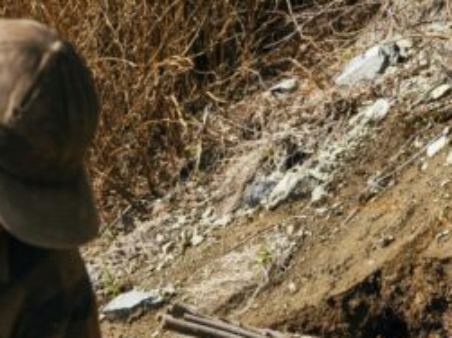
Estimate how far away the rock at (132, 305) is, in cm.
794.9
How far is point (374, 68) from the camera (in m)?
8.859
